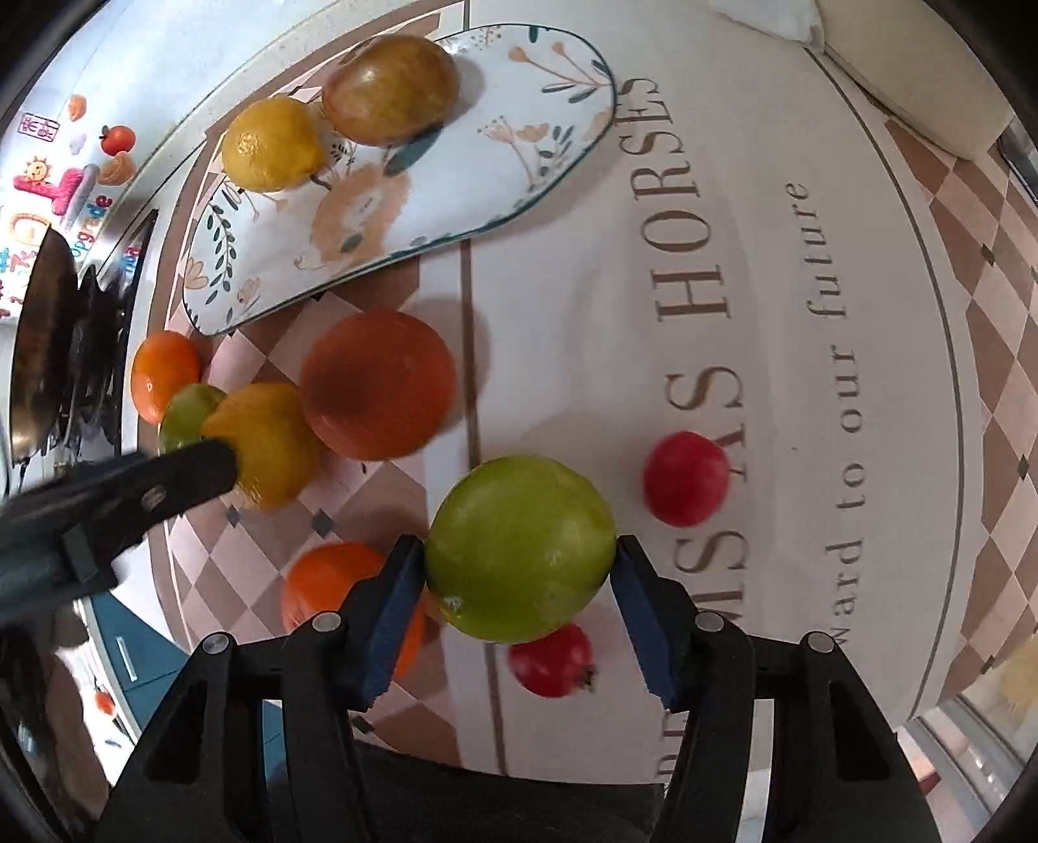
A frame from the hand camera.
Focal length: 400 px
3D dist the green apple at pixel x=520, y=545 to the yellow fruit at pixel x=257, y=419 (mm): 113
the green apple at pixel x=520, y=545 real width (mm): 47
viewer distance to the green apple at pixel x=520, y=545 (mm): 92
